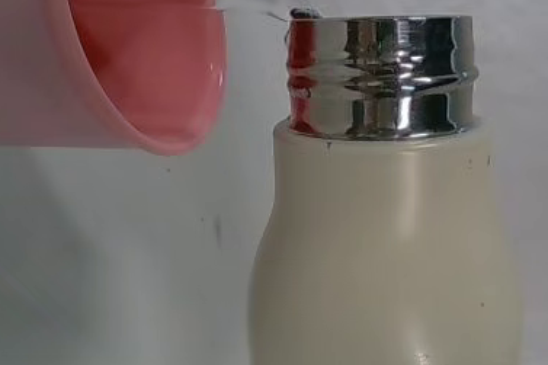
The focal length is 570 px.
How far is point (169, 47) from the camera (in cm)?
16.3
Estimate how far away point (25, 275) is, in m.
0.192
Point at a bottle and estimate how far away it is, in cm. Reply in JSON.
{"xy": [387, 309], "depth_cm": 11.5}
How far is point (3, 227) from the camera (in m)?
0.185
